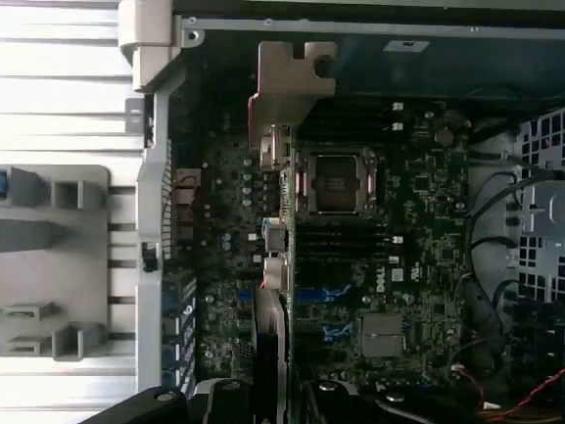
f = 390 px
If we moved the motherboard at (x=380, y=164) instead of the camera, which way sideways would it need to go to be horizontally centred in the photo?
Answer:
left
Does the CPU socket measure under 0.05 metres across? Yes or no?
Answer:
No
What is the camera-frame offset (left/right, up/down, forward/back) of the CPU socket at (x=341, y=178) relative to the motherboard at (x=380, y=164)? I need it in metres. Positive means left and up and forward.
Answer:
0.042, -0.016, -0.003
